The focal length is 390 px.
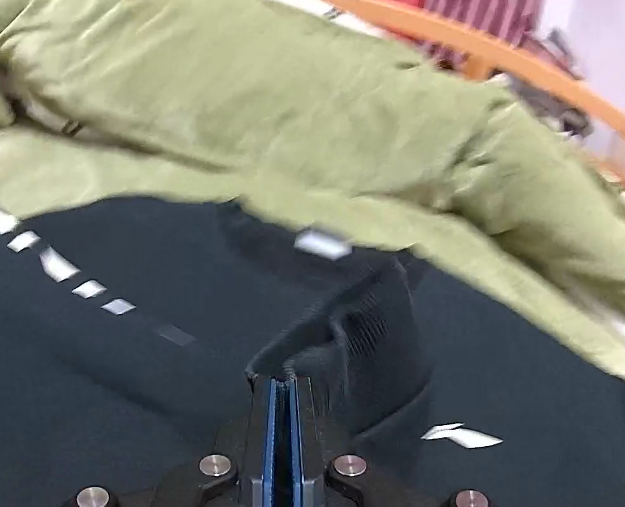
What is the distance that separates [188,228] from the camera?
0.297m

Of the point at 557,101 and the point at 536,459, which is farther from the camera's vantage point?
the point at 557,101

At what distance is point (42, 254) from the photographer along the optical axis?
208mm

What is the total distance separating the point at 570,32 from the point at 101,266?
256.6 cm

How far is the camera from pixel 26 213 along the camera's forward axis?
292 millimetres

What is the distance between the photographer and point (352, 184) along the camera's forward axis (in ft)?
1.398

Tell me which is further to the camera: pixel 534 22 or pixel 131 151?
pixel 534 22

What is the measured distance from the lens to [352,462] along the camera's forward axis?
0.078m

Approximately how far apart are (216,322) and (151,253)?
79 mm

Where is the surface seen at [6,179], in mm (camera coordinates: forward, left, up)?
(329, 333, 91)

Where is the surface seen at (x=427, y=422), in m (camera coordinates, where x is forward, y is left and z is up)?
(0.203, -0.068, -0.096)

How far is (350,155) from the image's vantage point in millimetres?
437

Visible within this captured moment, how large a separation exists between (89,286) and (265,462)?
0.189 meters

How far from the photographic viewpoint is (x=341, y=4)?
689mm

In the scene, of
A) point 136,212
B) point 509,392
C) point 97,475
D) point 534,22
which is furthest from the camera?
point 534,22

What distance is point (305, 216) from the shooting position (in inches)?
14.48

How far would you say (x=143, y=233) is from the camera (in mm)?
280

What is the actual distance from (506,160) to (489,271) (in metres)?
0.143

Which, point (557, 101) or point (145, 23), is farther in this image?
point (557, 101)

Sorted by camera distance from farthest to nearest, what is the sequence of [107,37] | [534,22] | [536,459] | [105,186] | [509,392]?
[534,22] > [107,37] > [105,186] > [509,392] > [536,459]

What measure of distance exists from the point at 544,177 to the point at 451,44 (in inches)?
19.28

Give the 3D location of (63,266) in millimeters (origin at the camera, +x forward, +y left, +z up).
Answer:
(211, 156, -5)

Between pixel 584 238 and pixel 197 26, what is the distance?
1.754 feet
